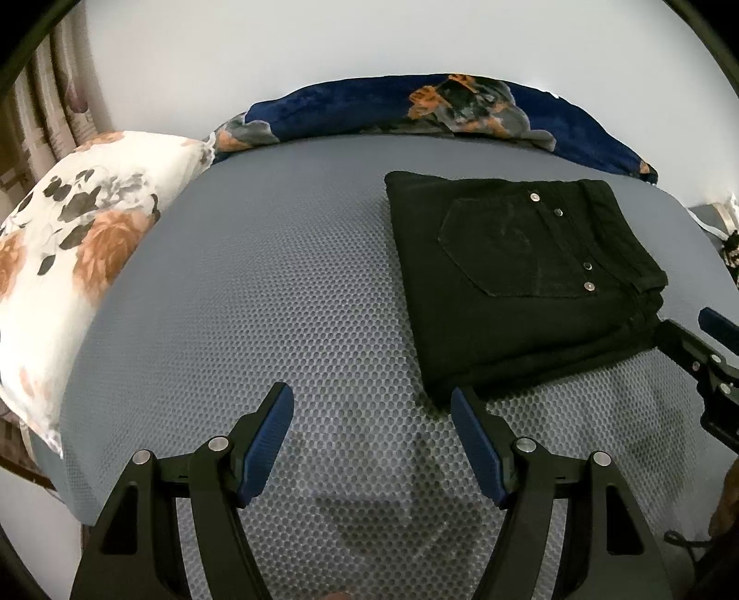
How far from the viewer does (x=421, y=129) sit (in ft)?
1.42

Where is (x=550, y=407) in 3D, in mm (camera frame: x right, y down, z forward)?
(130, 69, 167)

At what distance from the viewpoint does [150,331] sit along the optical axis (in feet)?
0.77

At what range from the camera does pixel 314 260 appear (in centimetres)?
26.6

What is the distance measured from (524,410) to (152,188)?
587 millimetres

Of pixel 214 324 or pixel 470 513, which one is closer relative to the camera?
pixel 470 513

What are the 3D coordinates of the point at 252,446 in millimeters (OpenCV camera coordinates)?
(-35, 40, 73)

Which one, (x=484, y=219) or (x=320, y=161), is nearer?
(x=484, y=219)

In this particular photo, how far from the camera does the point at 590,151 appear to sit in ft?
1.21

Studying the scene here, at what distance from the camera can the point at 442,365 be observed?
0.17 metres

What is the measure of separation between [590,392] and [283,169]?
0.48 metres

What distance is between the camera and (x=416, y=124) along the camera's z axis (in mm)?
424

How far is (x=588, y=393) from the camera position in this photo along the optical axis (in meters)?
0.17

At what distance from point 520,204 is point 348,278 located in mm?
184

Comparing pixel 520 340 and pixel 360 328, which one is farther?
pixel 360 328

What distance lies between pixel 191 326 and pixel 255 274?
0.08m

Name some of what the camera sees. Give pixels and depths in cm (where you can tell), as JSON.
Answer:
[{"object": "pants", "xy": [522, 277], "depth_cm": 19.8}, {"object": "white floral pillow", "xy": [69, 259]}]

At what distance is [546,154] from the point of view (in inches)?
15.90
